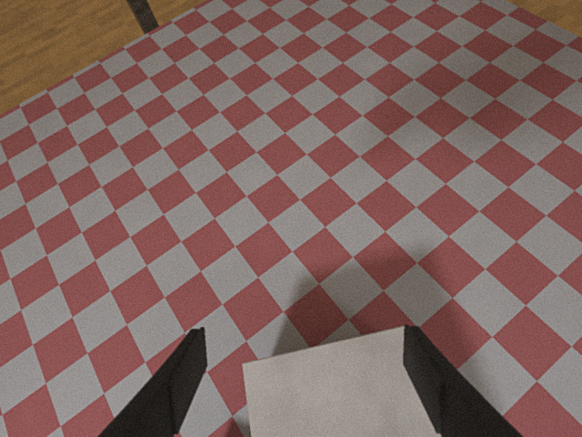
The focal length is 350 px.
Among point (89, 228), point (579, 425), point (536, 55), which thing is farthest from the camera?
point (536, 55)

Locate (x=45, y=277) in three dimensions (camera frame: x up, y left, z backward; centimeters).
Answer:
(-6.4, 26.7, -38.0)

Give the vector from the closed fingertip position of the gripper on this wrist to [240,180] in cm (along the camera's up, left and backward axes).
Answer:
(9.0, 6.3, -27.8)

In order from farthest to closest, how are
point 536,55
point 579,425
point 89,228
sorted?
point 536,55 > point 89,228 > point 579,425

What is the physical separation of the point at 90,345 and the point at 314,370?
0.24 meters

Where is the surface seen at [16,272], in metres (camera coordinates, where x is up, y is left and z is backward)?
(-0.060, 0.303, -0.387)

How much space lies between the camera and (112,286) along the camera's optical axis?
1.199ft

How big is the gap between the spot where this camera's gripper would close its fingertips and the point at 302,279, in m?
0.22

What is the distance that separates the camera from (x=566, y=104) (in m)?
0.40

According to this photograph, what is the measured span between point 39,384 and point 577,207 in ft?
1.79

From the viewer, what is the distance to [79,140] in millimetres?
466

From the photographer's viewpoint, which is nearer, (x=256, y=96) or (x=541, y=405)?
(x=541, y=405)

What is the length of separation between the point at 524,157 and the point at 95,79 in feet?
1.89

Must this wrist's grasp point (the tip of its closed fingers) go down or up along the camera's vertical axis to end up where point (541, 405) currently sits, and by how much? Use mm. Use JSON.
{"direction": "down", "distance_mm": 101}

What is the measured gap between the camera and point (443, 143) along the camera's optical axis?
0.40 meters

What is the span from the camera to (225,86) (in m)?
0.48

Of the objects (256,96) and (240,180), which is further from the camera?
(256,96)

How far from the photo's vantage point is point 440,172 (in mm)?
379

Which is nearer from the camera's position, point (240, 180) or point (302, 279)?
point (302, 279)

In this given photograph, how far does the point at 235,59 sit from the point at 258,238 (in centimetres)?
28.3

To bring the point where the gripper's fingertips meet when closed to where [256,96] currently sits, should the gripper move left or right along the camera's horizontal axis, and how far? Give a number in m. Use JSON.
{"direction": "left", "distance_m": 0.050}

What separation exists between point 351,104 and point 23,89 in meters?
2.33

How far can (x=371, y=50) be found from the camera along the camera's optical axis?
476 millimetres

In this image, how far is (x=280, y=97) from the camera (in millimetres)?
457

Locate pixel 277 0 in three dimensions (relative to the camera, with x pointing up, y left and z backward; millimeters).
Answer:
(343, 21, -551)

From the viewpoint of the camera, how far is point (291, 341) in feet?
1.05

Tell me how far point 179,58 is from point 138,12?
0.91 metres
